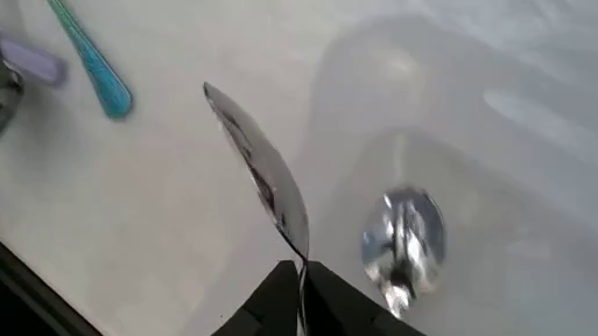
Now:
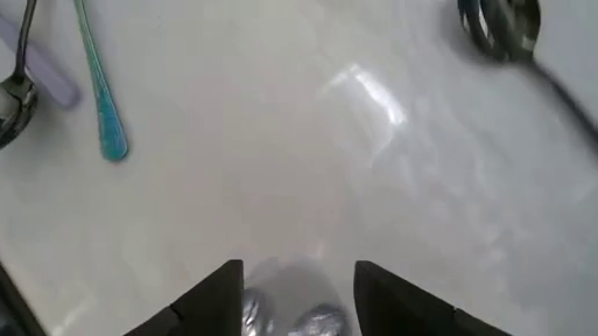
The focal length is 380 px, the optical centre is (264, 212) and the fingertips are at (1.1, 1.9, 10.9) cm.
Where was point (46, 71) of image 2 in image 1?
[23, 55]
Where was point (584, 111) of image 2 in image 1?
out of view
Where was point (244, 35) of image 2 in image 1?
out of view
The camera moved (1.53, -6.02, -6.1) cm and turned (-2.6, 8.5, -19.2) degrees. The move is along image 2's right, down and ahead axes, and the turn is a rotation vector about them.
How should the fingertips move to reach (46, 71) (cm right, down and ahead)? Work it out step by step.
Match in image 1: (23, 55)
Lens distortion: small
With the camera's turn undone = (23, 55) rotated by (2.6, -8.5, 19.2) degrees = (9, -74)
Disparity in y = -74 - 71 = -145 px
Pixels from centre = -74 - 212 = -286 px
Depth = (focal length × move down - pixels from centre × move ahead) / disparity = (380 × (-6.02) - (-286) × (-6.1)) / (-145) = (-2287.6 - 1744.6) / (-145) = -4032.2 / (-145) = 27.8 cm
Right of the camera ≈ -16.2 cm
Down from the camera ≈ -10.5 cm
Offset = (right, down, depth) - fingertips = (-16.2, -10.5, 27.8) - (1.1, 1.9, 10.9) = (-17.3, -12.4, 16.9) cm
Is that point where the fingertips would close? no
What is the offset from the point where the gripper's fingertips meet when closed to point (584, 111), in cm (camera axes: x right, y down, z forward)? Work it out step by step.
Match in image 1: out of view, so can't triangulate
Depth by eye ≈ 21.9 cm
Right of the camera ≈ 18.7 cm
Down from the camera ≈ -5.9 cm
Offset = (right, down, depth) - fingertips = (18.7, -5.9, 21.9) - (1.1, 1.9, 10.9) = (17.6, -7.8, 11.0) cm
Is that point where the fingertips would close? no
